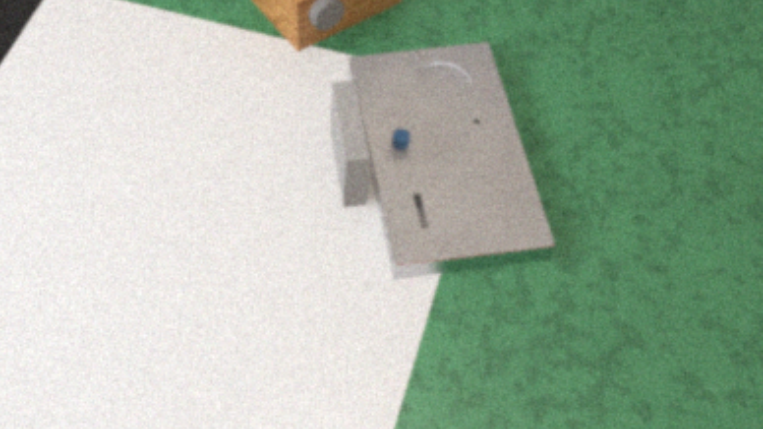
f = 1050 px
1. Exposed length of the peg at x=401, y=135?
0.3 inches
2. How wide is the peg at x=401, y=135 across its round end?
0.5 inches
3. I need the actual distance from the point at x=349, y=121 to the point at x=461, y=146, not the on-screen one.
3.5 inches
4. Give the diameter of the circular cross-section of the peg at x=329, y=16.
1.0 inches
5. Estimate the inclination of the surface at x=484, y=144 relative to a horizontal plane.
0°
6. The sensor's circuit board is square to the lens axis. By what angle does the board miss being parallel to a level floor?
35°
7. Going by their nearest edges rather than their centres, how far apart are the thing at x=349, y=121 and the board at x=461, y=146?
0.2 inches
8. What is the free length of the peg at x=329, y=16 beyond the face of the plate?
0.4 inches
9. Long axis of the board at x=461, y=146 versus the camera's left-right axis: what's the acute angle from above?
80°
